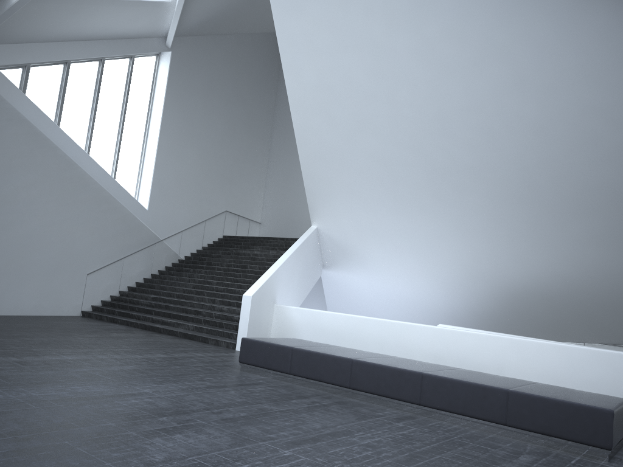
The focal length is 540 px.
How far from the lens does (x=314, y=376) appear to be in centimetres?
840

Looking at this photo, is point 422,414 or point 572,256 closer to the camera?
point 422,414

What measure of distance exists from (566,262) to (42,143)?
13.6 metres

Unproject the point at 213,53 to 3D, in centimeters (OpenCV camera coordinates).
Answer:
(-401, -737, 2204)

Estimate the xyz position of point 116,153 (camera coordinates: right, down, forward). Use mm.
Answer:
(-6522, -2676, 18047)

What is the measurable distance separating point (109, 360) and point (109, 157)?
10711 millimetres

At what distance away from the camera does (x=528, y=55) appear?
9348 millimetres

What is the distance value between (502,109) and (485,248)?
13.5ft

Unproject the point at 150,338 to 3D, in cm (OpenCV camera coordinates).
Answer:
(-376, 246, 1262)

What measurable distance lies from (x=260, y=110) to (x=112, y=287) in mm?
12163

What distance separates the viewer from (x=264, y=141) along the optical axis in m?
26.7

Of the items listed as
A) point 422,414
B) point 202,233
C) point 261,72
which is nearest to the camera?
point 422,414

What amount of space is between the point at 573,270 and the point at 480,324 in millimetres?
4245

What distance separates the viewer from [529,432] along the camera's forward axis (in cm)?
644

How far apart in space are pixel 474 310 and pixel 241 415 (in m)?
10.8

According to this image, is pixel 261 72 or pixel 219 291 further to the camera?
pixel 261 72

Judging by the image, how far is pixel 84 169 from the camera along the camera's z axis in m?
16.1

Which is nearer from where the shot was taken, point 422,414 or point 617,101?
point 422,414

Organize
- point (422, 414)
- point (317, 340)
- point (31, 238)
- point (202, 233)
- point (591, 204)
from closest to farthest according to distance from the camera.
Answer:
1. point (422, 414)
2. point (591, 204)
3. point (317, 340)
4. point (31, 238)
5. point (202, 233)

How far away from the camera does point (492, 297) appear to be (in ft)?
47.7

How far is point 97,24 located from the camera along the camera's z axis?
599 inches

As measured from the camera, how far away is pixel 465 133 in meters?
11.4

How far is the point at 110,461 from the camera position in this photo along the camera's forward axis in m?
4.16
